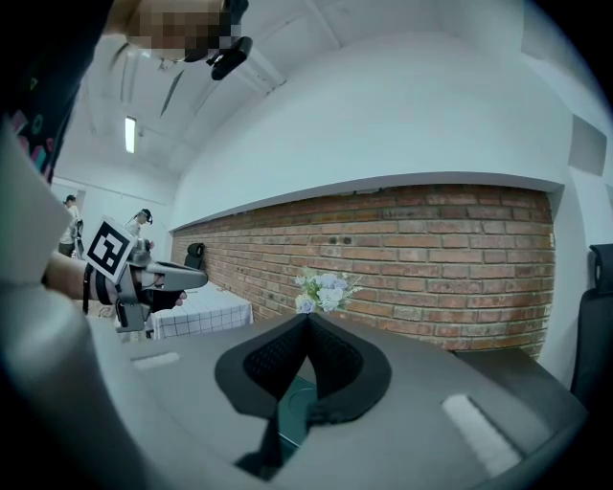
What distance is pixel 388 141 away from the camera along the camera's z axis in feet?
1.49

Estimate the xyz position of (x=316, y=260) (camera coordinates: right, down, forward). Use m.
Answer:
(0.038, 0.106, 0.716)

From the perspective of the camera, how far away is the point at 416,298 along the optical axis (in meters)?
0.46

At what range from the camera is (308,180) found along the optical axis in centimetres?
63.5

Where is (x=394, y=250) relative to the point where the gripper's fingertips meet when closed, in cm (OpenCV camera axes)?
(35.3, -1.0, 42.8)

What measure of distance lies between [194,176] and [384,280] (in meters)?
2.88

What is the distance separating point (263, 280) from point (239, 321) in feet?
1.04

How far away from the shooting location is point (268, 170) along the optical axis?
0.81 metres

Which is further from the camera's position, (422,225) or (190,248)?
(190,248)

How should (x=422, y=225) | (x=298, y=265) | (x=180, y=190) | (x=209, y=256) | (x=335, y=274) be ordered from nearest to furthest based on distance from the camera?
(x=422, y=225) → (x=335, y=274) → (x=298, y=265) → (x=209, y=256) → (x=180, y=190)

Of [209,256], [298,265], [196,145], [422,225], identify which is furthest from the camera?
[196,145]

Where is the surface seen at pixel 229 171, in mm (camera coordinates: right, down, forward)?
(-713, -610, 1127)

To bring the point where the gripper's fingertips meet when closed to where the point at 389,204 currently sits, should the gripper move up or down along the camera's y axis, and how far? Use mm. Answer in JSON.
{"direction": "up", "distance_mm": 205}

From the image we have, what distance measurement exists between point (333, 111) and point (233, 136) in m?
1.27

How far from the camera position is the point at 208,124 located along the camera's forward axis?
177.3cm

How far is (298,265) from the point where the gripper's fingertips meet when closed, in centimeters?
67.1

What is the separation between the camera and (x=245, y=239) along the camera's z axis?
1.06 metres

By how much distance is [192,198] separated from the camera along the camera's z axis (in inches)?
68.42

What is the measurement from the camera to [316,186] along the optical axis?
0.61 meters

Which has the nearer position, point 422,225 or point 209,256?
point 422,225

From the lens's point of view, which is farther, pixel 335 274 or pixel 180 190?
pixel 180 190

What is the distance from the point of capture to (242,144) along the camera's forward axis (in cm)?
109.5

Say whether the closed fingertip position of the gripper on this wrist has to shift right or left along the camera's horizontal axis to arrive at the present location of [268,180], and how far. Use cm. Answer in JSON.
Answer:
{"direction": "left", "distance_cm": 22.9}

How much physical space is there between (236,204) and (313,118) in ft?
2.49

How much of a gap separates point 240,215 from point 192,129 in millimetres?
2464

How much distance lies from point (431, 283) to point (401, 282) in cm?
11.7

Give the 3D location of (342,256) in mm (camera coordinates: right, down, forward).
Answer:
(154, 75, 649)
